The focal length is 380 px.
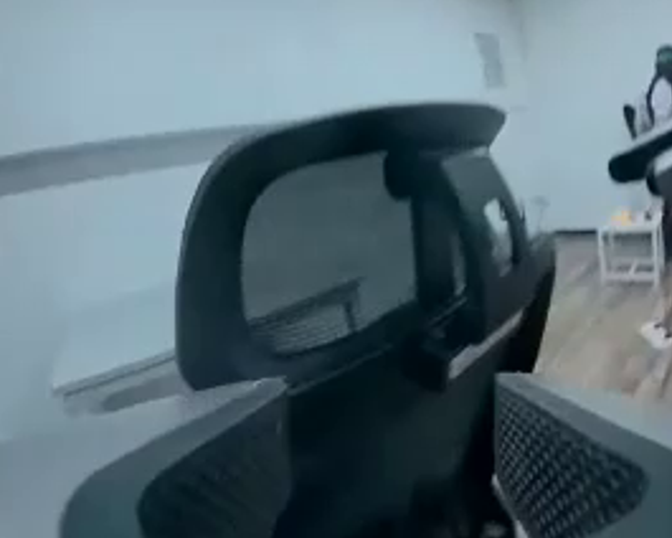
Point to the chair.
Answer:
(356,387)

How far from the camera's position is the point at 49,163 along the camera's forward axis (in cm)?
142.1

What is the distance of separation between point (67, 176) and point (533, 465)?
188.9cm

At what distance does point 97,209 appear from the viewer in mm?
1549

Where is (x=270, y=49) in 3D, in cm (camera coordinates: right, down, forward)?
(-38.3, -116.7, 184.5)

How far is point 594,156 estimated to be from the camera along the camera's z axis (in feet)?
10.095

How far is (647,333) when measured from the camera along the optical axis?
1653mm

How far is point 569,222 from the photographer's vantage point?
352.0 centimetres

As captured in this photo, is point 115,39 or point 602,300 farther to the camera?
point 602,300

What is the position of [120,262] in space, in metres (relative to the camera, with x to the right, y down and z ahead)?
(-0.961, -0.003, 1.634)

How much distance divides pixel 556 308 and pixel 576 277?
0.521 m

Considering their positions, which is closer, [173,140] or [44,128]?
[44,128]

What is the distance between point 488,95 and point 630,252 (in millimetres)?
1806

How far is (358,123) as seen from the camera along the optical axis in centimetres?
20.2

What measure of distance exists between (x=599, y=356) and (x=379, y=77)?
6.863ft

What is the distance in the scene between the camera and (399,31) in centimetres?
232.4

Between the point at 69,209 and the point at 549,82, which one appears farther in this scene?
the point at 549,82

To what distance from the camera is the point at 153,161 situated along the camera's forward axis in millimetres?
1659
